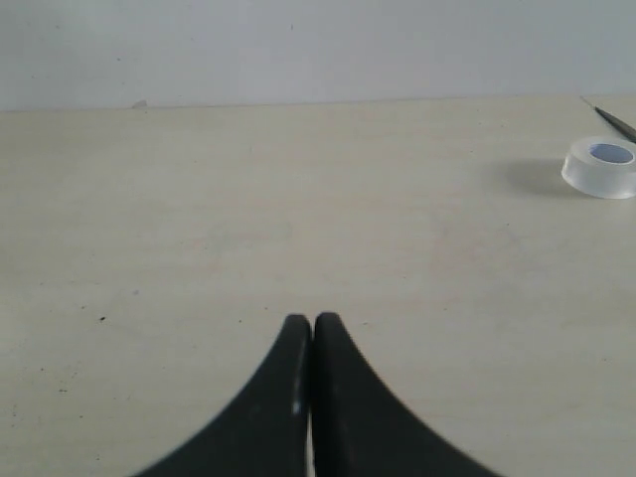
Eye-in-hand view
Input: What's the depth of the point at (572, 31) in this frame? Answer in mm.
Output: 657
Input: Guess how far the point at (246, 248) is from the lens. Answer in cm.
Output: 43.0
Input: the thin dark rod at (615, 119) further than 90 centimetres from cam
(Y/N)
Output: N.
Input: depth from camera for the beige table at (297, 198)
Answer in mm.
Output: 499
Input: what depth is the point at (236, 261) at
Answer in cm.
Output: 41.5
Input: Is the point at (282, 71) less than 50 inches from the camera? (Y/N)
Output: Y.
